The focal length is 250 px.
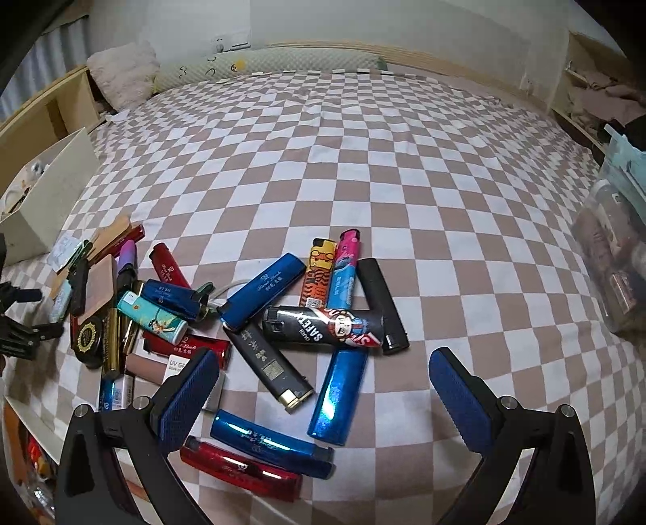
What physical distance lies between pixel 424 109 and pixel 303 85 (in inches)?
12.65

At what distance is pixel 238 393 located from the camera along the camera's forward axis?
0.499ft

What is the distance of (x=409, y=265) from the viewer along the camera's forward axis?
0.211m

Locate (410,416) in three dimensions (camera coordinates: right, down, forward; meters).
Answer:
(0.057, 0.093, 0.142)

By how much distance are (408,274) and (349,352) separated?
89 millimetres

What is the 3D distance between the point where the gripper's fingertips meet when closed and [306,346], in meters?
0.048

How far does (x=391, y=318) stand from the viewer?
0.175m

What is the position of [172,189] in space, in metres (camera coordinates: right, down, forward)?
(-0.208, -0.120, 0.278)

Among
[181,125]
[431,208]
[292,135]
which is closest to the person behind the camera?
[431,208]

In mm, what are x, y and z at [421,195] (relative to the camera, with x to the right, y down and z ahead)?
(112, -96, 264)

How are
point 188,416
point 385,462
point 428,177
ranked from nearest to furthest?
point 188,416 < point 385,462 < point 428,177

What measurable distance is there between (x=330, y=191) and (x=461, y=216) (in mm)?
152

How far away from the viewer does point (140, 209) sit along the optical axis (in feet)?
0.860

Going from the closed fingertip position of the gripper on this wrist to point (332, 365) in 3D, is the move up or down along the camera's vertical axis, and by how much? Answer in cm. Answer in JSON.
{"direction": "down", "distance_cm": 2.2}

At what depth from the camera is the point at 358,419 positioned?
0.143 meters

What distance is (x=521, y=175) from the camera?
0.313 meters

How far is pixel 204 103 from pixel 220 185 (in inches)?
18.40

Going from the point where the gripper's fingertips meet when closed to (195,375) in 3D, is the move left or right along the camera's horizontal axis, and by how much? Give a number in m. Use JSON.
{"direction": "left", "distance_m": 0.052}

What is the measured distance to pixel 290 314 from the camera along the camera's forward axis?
0.538 ft

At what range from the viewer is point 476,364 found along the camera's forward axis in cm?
15.9

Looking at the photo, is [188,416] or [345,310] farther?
[345,310]

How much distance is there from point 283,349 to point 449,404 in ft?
0.391

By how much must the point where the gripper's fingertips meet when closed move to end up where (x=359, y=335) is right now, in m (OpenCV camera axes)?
(0.020, 0.001, 0.027)

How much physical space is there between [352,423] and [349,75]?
856 mm

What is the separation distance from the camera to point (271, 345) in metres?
0.165

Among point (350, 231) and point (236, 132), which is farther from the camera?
point (236, 132)

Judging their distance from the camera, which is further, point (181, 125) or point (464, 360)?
point (181, 125)
